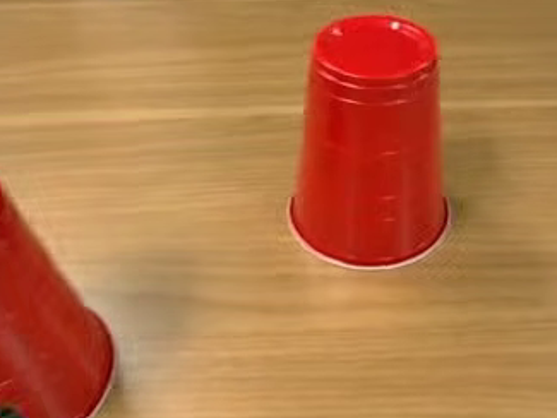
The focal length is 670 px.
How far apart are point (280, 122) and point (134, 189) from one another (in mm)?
111

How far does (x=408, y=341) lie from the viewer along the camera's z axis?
33.4 centimetres

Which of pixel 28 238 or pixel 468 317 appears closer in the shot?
pixel 28 238

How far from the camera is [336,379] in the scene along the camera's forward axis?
1.060 ft

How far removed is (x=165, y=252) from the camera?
391mm

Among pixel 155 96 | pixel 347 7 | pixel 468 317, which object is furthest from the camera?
pixel 347 7

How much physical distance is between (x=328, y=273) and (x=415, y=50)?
0.130 meters

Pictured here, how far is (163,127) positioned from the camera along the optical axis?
47.6 cm

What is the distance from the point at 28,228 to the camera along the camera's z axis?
0.286 m

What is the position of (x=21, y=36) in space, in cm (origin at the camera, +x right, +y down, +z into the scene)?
(-21.5, -14.6, 58.0)

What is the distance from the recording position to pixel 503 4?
0.574 m

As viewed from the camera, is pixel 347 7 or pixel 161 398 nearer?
pixel 161 398

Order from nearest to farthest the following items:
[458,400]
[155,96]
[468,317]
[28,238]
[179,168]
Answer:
1. [28,238]
2. [458,400]
3. [468,317]
4. [179,168]
5. [155,96]

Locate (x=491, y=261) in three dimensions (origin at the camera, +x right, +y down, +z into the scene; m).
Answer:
(0.120, 0.030, 0.367)

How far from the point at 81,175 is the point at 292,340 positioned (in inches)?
7.57

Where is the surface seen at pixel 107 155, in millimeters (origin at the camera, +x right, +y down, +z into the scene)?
(-114, -36, 460)

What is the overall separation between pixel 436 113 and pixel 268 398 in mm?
164

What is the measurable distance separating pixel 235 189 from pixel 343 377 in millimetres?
152

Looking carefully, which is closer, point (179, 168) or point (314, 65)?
point (314, 65)

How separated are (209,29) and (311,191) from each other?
0.852 ft

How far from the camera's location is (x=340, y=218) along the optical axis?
35.9 centimetres

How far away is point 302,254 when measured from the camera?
0.383 metres

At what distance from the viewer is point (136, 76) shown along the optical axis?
0.526 m
